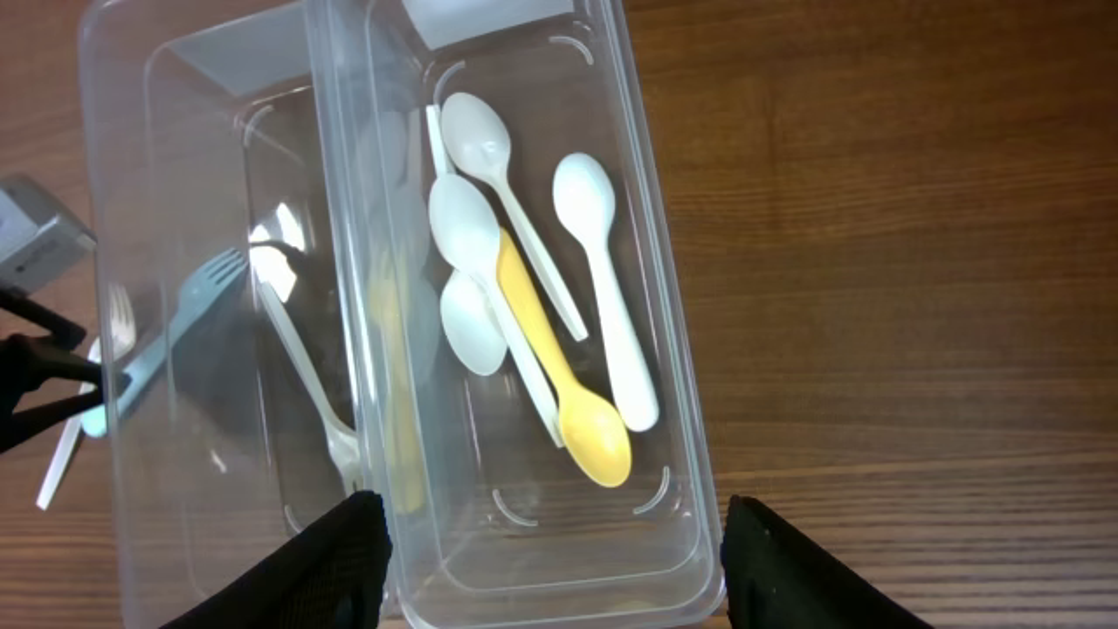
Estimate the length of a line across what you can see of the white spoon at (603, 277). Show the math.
Real size: about 15.6 cm
Edge pixels: (573, 154), (642, 430)
Apparent size = sqrt((642 - 573)^2 + (430 - 154)^2) = 284 px
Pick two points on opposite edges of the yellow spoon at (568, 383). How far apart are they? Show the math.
Real size: about 14.5 cm
Edge pixels: (501, 247), (619, 485)
Apparent size = sqrt((619 - 501)^2 + (485 - 247)^2) = 266 px
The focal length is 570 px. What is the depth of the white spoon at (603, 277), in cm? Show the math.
Depth = focal length * real size / apparent size = 570 * 15.6 / 284 = 31.3 cm
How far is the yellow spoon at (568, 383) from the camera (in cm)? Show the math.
Depth = focal length * real size / apparent size = 570 * 14.5 / 266 = 31.1 cm
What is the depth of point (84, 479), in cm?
37.1
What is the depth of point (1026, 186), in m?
0.289
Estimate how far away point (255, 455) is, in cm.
34.8
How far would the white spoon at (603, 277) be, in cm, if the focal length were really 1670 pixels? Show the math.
Depth = focal length * real size / apparent size = 1670 * 15.6 / 284 = 91.7 cm
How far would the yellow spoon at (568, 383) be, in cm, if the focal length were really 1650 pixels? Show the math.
Depth = focal length * real size / apparent size = 1650 * 14.5 / 266 = 89.9 cm
